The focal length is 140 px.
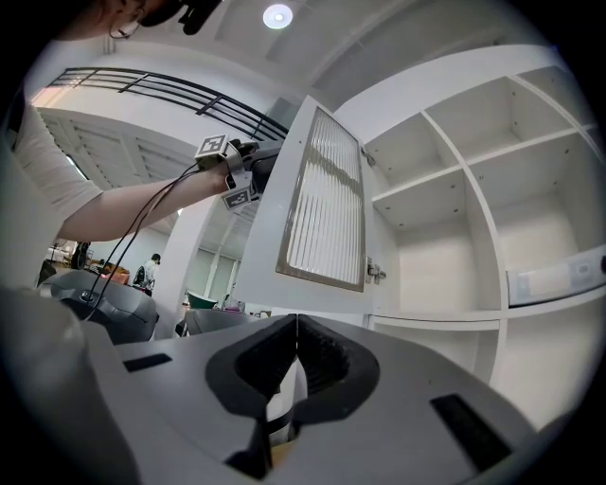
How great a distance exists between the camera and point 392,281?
0.40 m

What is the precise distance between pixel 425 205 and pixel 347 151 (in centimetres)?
29.2

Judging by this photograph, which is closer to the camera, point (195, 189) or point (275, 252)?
point (275, 252)

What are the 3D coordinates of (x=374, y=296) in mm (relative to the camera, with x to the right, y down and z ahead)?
(177, 134, 319)

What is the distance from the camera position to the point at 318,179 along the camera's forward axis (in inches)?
11.10

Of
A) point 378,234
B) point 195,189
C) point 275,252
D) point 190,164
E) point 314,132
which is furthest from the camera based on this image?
point 190,164

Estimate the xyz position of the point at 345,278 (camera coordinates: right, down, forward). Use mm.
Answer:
(82, 70, 265)

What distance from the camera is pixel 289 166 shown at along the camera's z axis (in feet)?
0.80

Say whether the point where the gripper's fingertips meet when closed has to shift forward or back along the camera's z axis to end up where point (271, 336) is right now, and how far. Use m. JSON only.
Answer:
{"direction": "back", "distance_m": 0.029}

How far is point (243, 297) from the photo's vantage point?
15.8 centimetres

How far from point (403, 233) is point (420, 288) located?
0.712 feet

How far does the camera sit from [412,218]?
16.45 inches

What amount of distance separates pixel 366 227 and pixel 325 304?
0.23m

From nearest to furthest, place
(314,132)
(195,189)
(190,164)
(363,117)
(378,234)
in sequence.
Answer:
(195,189) → (314,132) → (378,234) → (363,117) → (190,164)

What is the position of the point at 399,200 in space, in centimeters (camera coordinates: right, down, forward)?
(27.9, -12.2, 35.9)

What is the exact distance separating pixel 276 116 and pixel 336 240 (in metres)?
3.65

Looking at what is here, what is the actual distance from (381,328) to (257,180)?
0.45 meters

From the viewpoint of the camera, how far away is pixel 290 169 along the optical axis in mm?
243

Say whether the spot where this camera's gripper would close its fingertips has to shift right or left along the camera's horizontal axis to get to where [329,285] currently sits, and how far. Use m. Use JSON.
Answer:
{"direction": "right", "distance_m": 0.055}

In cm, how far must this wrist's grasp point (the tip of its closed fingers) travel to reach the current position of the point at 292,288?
9.4

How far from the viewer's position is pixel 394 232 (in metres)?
0.48

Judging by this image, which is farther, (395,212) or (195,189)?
(395,212)

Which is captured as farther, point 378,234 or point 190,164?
point 190,164

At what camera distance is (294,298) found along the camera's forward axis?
0.20 metres

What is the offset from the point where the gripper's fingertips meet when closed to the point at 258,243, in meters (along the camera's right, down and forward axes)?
(-0.051, -0.051, 0.077)

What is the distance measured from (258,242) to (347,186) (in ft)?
0.91

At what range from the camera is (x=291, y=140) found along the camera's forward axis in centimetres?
26.0
